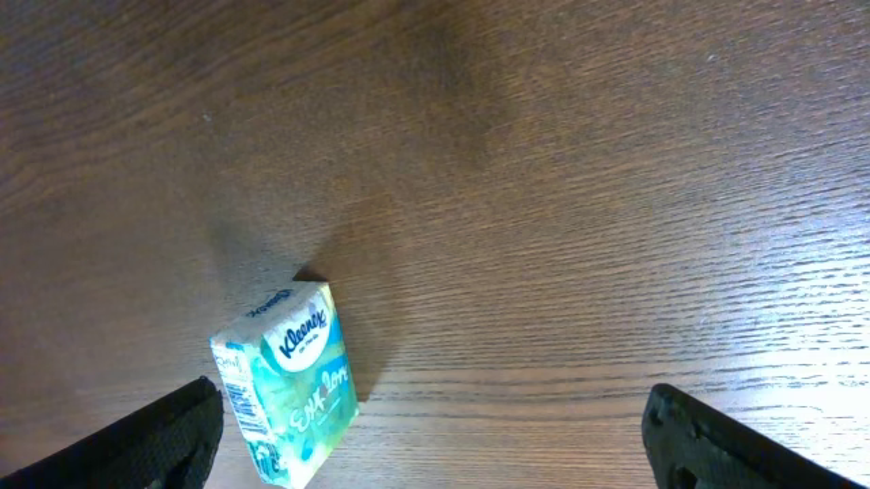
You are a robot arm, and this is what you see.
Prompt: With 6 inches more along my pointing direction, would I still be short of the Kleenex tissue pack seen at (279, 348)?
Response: no

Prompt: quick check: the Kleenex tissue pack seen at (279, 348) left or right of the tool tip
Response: left

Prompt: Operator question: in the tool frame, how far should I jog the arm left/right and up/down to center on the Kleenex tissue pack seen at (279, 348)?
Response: 2.4 inches to the left and 1.5 inches down

